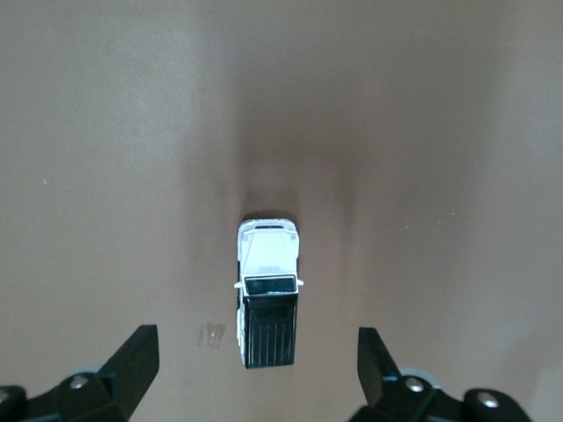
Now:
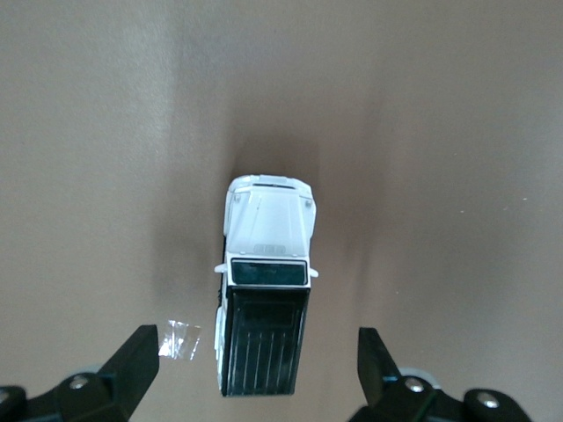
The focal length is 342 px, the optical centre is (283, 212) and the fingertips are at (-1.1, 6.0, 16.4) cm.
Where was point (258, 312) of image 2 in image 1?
[265, 311]
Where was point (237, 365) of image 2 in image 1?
[254, 347]
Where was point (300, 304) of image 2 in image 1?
[292, 304]
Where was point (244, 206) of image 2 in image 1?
[250, 243]
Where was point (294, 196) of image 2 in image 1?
[282, 233]
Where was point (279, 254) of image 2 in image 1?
[276, 272]
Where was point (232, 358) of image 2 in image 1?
[250, 343]
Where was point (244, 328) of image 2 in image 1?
[257, 323]
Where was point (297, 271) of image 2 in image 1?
[289, 282]
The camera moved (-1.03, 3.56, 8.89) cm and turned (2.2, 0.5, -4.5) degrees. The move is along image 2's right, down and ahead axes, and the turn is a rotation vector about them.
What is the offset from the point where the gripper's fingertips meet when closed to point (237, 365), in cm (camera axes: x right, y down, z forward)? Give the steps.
In image 1: (254, 347)
Lens distortion: small
Without the rotation = (254, 347) rotated by (-2.2, -0.5, 4.5) degrees = (239, 360)
Shift in y = 360 - 365 = -5 px, too small to triangulate
Estimated depth ≈ 18.3 cm
Right of the camera = (x - centre x) * depth / focal length = (237 - 283) * 18.3 / 342 = -2.5 cm
Down from the camera = (y - centre y) * depth / focal length = (365 - 212) * 18.3 / 342 = 8.2 cm
Offset = (right, down, depth) - fingertips = (-2.5, 8.2, 18.3) - (-1.1, 6.0, 16.4) = (-1.4, 2.2, 1.9) cm
Between the fingers? no
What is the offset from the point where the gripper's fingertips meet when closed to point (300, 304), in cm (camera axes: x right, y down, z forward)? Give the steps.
In image 1: (292, 304)
Lens distortion: small
Without the rotation = (292, 304) rotated by (-2.2, -0.5, 4.5) degrees = (281, 319)
Shift in x = 281 - 300 = -19 px
Pixels from centre = 281 - 283 = -2 px
Depth = (focal length * move right - pixels from centre * move ahead) / shift = (342 * (-1.03) - (-2) * 8.89) / (-19) = (-352.26 - (-17.78)) / (-19) = -334.48 / (-19) = 17.6 cm
Right of the camera = (x - centre x) * depth / focal length = (300 - 283) * 17.6 / 342 = 0.9 cm
Down from the camera = (y - centre y) * depth / focal length = (304 - 212) * 17.6 / 342 = 4.7 cm
Offset = (right, down, depth) - fingertips = (0.9, 4.7, 17.6) - (-1.1, 6.0, 16.4) = (2.0, -1.3, 1.2) cm
Between the fingers? maybe
